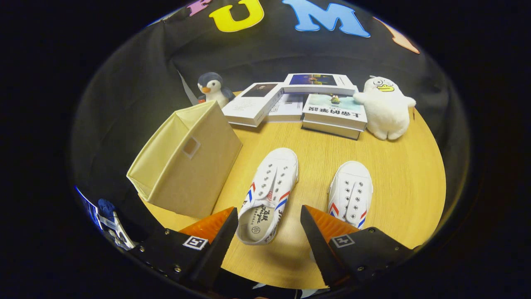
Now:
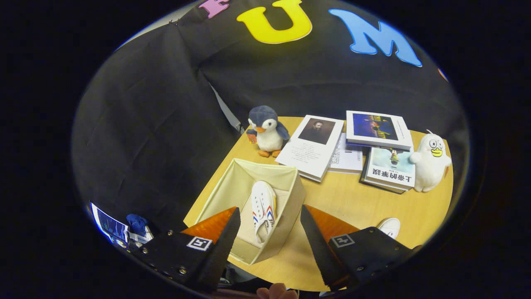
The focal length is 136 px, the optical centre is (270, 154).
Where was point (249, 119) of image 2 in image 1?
[198, 84]
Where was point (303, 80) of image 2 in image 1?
[254, 57]
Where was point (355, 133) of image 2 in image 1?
[291, 83]
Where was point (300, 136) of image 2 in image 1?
[243, 95]
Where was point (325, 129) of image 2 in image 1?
[267, 88]
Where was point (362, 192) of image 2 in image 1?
[306, 137]
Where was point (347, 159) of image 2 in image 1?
[286, 108]
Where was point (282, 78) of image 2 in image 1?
[236, 57]
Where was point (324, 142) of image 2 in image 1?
[263, 95]
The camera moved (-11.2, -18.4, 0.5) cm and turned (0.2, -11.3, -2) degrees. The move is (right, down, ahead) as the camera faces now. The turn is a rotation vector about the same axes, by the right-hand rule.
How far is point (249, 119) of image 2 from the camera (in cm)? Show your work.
Same point in image 1: (198, 84)
Lens distortion: too large to triangulate
Estimated depth ≈ 44.4 cm
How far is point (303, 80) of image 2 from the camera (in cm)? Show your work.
Same point in image 1: (254, 57)
Lens distortion: too large to triangulate
Estimated depth ≈ 53.0 cm
